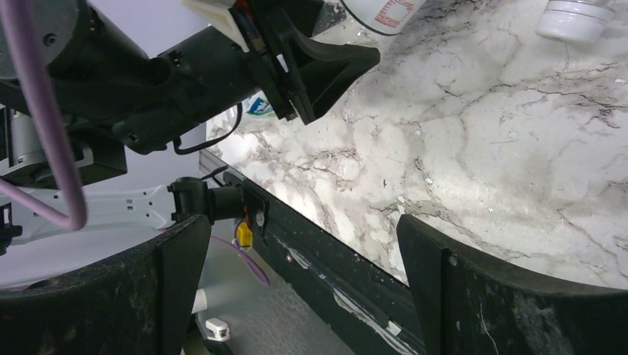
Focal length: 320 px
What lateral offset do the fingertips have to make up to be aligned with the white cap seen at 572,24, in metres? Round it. right: 0.14
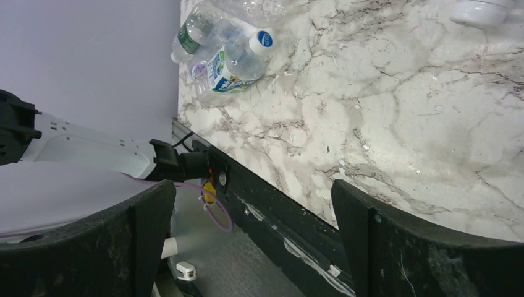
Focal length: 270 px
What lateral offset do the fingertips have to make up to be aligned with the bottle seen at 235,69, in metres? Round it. left: 0.03
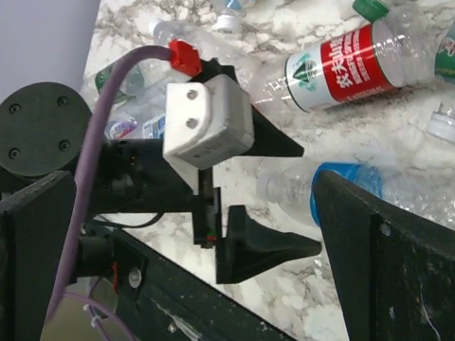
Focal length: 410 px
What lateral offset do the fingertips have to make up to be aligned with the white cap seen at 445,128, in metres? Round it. right: 0.19
